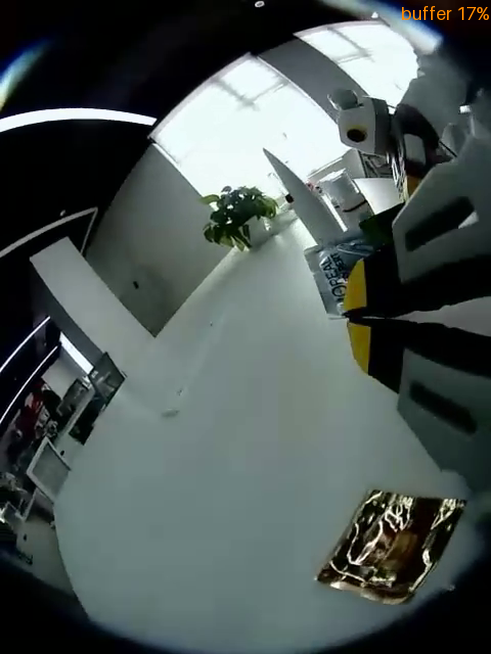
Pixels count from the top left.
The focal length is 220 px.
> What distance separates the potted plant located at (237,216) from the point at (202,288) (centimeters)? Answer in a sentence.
The point at (202,288) lies at a distance from the potted plant located at (237,216) of about 43.3 centimeters.
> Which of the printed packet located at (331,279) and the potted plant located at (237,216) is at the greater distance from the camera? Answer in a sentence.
In this photo, of the printed packet located at (331,279) and the potted plant located at (237,216), the more distant one is the potted plant.
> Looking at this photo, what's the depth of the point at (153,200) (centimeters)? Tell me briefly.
The point at (153,200) sits 234.6 centimeters from the camera.
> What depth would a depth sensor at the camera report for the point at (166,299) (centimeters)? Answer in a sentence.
The point at (166,299) appears at a camera distance of 315.5 centimeters.
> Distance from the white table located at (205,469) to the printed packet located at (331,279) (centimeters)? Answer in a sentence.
The straight-line distance between the printed packet located at (331,279) and the white table located at (205,469) is 20.3 centimeters.
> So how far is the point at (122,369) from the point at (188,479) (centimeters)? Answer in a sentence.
The estimated distance from the point at (188,479) to the point at (122,369) is 259.0 centimeters.
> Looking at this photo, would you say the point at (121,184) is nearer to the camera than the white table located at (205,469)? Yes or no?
no
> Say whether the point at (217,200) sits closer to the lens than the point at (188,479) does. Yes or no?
no
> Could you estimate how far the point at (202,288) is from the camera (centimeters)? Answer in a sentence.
Looking through the camera, the point at (202,288) is about 112.7 centimeters away.
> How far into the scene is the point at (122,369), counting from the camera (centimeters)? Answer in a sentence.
The point at (122,369) has a depth from the camera of 228.1 centimeters.
